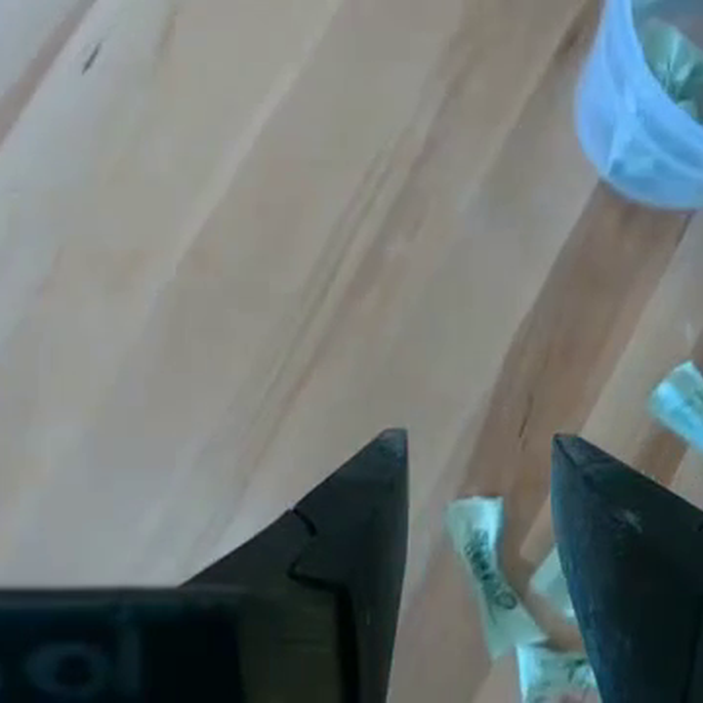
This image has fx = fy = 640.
Are you pointing at the cup at (661, 153) closely enough that the miss is under 3.8 centimeters?
(A) Yes
(B) No
B
Vertical offset of the packet at (483, 567) w.r.t. gripper axis, end-effector frame.
(A) 11.2 centimeters up
(B) 11.2 centimeters down
B
Tell me whether the jaws would still fall short of the packet at (483, 567) once pushed 27 centimeters along their axis.
(A) No
(B) Yes
A
Would the hand remain short of the cup at (661, 153) following a 8 centimeters forward move along its axis?
(A) No
(B) Yes
B
